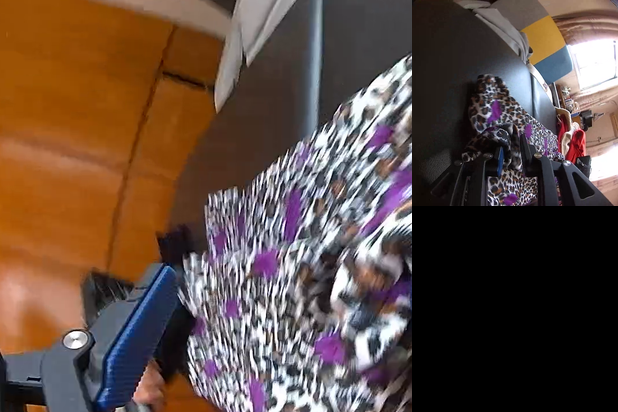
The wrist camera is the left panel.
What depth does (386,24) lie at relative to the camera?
236 mm

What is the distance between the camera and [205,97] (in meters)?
1.37

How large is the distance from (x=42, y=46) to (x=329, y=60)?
1308 mm

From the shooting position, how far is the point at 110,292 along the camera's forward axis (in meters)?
0.45

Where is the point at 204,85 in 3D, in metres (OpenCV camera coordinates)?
(-0.017, -0.479, 1.378)

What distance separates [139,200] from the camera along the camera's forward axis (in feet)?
3.97

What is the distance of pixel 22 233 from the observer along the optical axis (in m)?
1.09

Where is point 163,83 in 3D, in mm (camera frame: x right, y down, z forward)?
(-177, -466, 1337)

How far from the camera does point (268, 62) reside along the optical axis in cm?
52.7

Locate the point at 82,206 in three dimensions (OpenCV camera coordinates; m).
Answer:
(-0.417, 0.011, 1.154)

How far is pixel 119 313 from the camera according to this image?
96mm

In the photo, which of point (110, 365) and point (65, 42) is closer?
point (110, 365)

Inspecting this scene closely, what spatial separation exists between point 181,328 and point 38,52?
1.27 m

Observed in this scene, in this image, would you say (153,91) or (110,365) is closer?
(110,365)

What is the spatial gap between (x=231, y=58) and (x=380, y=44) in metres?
0.70

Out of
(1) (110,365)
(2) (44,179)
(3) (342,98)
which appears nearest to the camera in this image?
(1) (110,365)

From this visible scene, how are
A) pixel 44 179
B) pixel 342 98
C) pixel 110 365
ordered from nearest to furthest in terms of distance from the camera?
pixel 110 365, pixel 342 98, pixel 44 179

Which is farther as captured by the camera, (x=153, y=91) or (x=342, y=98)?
(x=153, y=91)

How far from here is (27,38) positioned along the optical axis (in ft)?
4.04

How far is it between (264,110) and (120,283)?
1.051ft

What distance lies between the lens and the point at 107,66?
1.29 metres

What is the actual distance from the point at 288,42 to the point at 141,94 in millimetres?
932

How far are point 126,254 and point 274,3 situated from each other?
0.87 meters
